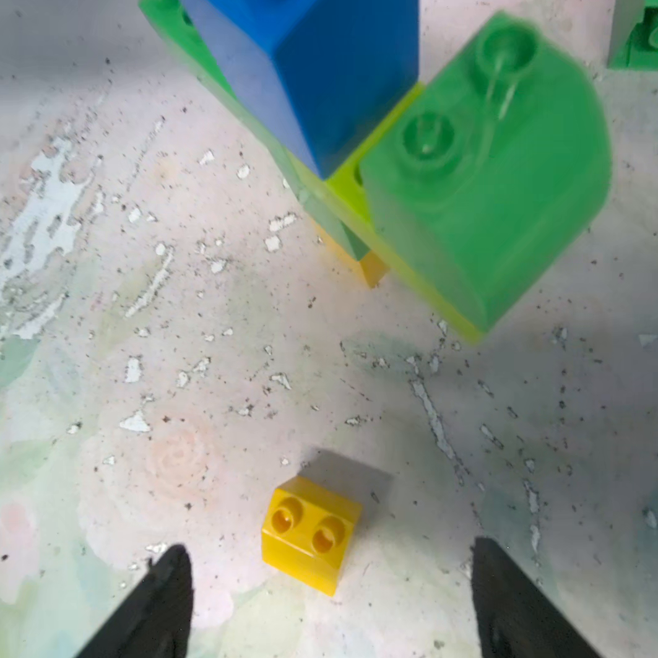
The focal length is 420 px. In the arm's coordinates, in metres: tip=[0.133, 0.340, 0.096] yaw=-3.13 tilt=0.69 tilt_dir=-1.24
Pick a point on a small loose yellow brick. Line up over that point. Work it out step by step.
Small loose yellow brick: at (312, 533)
Where the gripper would land: (374, 489)
Offset right in the picture ≈ -0.018 m
Offset up in the picture ≈ -0.010 m
Picture right, in the arm's axes = (cos(yaw), sin(yaw)) = (cos(-3.13), sin(-3.13)) = (-1.000, -0.012)
Picture up, in the arm's axes = (-sin(yaw), cos(yaw)) = (0.012, -1.000)
Move = offset right · picture right + offset up · picture up = -0.018 · (-1.000, -0.012) + (-0.010) · (0.012, -1.000) = (0.018, 0.010) m
Goal = tip + move = (0.133, 0.340) + (0.018, 0.010) = (0.151, 0.350) m
Length of the move = √(0.018² + 0.010²) = 0.021 m
Lined up before the move (within 0.02 m)? 0.021 ≥ 0.02, so no
